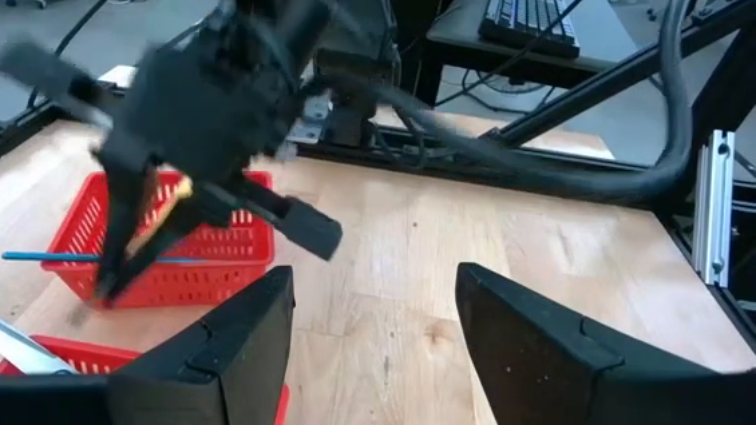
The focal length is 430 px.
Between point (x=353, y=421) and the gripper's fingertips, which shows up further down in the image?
point (x=353, y=421)
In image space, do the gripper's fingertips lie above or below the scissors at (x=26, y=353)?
above
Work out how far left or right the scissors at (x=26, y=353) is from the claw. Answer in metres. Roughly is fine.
0.17 metres to the left
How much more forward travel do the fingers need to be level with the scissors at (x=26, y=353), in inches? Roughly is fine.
4 inches
